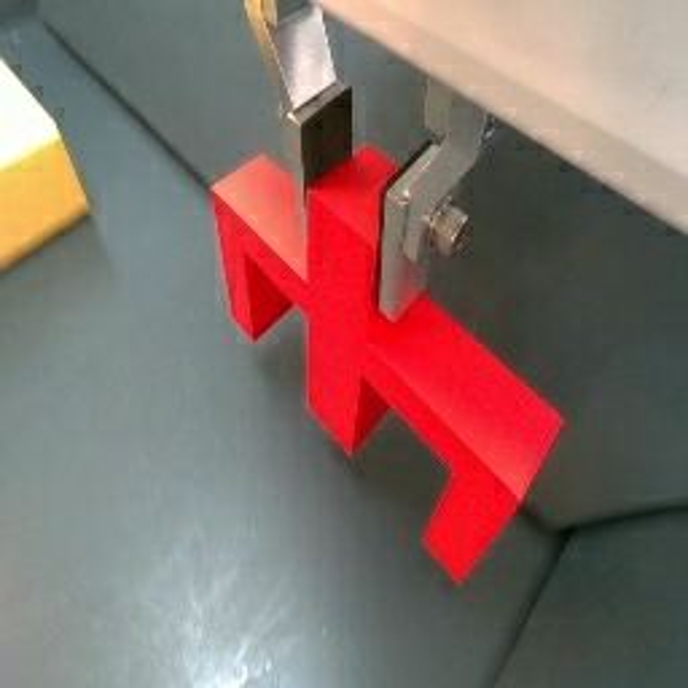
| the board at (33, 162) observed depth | 0.282 meters |
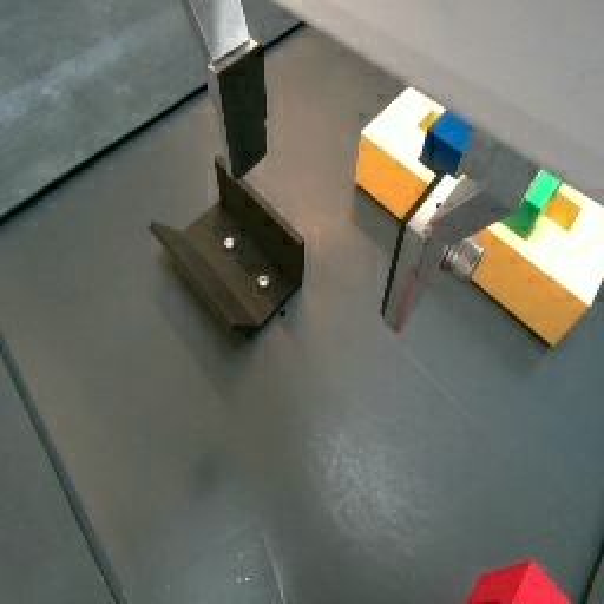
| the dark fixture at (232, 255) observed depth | 0.368 meters |
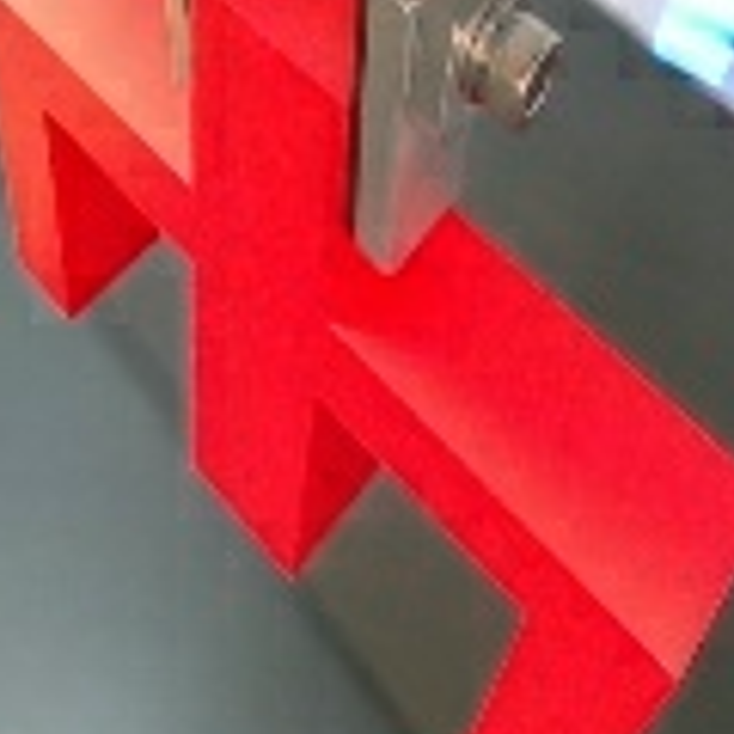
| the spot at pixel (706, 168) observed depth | 0.329 meters |
